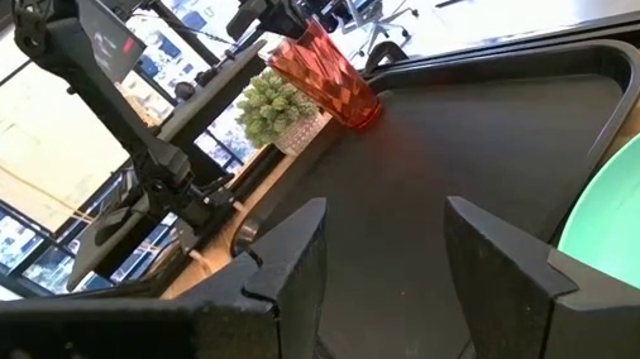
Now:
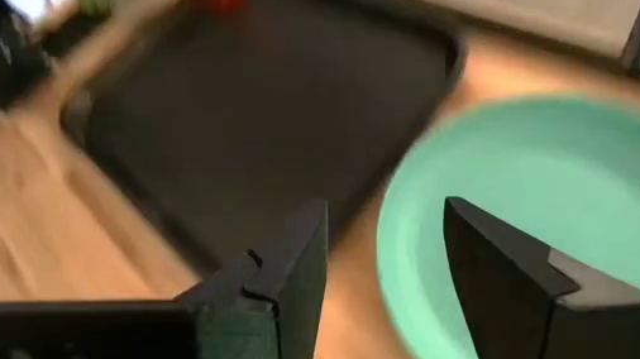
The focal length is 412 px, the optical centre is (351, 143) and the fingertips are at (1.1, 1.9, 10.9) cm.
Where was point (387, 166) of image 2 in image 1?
[555, 223]
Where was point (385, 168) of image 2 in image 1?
[553, 226]
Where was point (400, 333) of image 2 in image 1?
out of view
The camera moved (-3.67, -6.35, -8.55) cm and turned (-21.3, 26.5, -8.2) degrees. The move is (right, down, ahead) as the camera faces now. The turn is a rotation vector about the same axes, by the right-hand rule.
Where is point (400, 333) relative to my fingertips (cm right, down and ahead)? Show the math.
Same point in image 1: out of view, so can't triangulate
Depth by eye ~ 28.2 cm
Right of the camera = (x - centre x) * depth / focal length = (400 - 351) * 28.2 / 412 = 3.4 cm
Down from the camera = (y - centre y) * depth / focal length = (333 - 143) * 28.2 / 412 = 13.0 cm
Offset = (right, down, depth) - fingertips = (3.4, 13.0, 28.2) - (1.1, 1.9, 10.9) = (2.3, 11.1, 17.3) cm
Would closing now pinch that exact spot? no
